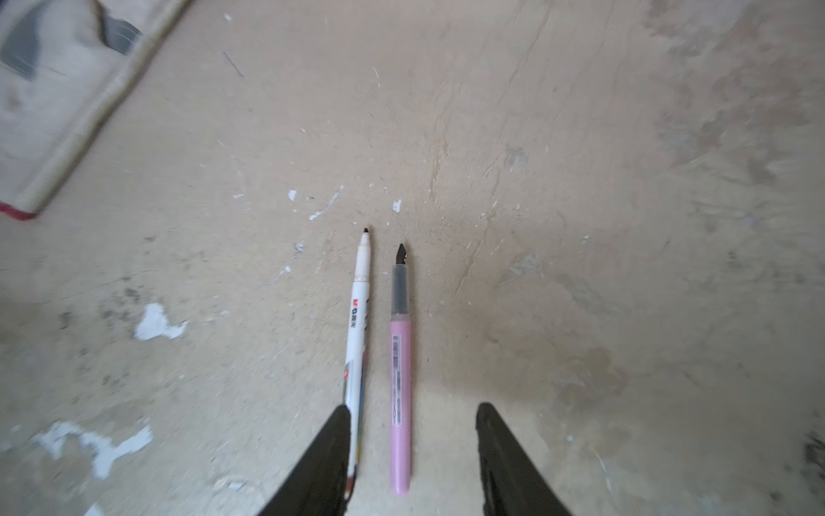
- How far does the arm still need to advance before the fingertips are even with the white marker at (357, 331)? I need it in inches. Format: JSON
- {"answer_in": 2.6}
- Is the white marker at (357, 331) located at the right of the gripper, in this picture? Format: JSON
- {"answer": false}
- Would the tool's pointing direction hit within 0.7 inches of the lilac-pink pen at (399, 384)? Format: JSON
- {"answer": false}
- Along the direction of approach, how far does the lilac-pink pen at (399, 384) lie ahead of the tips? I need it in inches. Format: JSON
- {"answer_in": 1.9}
